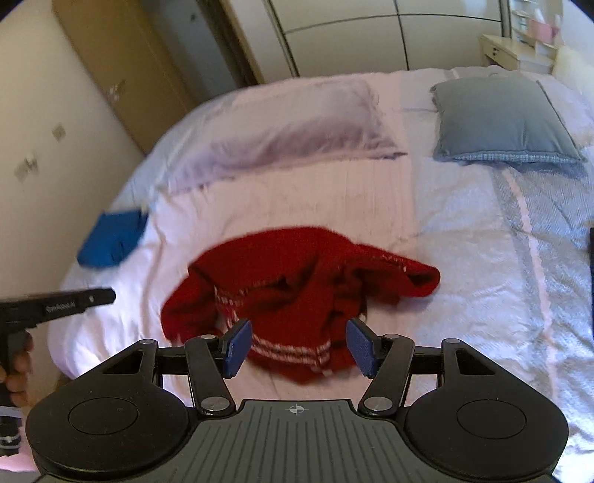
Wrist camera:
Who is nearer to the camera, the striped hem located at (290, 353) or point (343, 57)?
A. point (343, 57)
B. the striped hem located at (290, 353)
B
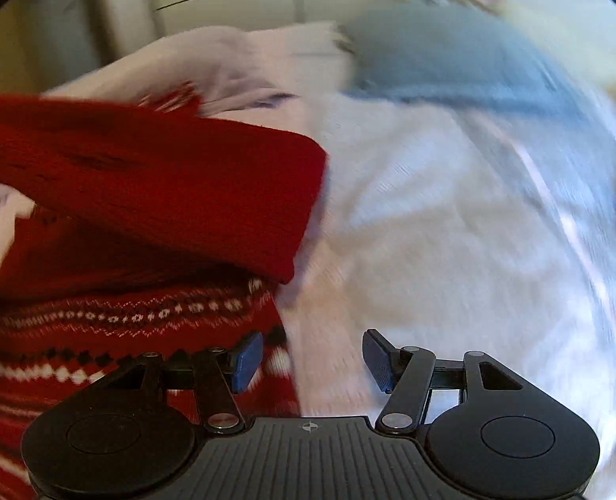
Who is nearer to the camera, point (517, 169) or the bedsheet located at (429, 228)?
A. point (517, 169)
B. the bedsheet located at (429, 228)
B
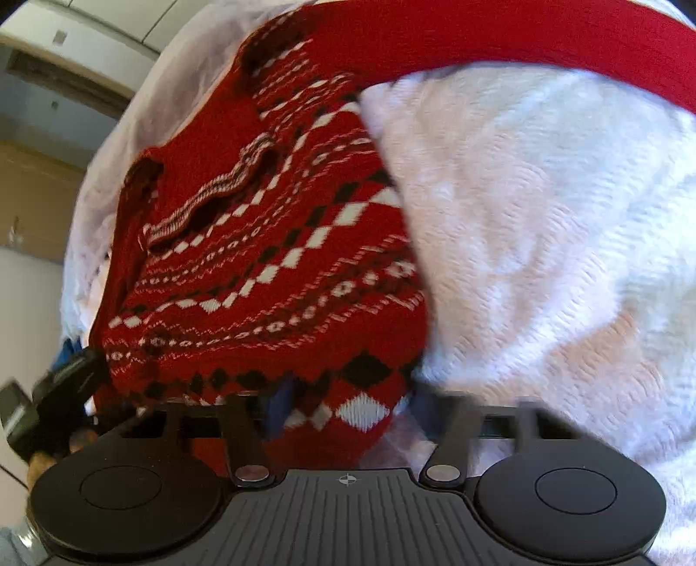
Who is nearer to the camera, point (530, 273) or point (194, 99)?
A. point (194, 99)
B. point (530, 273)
B
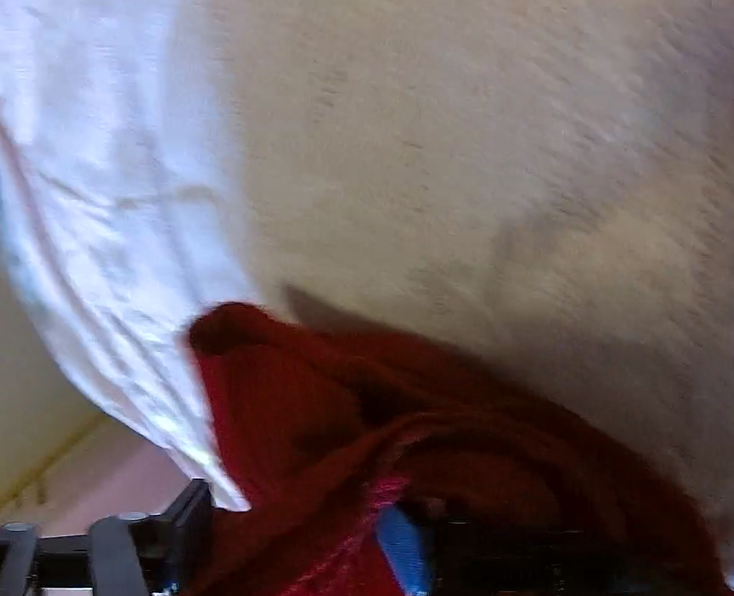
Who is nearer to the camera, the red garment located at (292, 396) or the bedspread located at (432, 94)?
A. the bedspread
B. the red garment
A
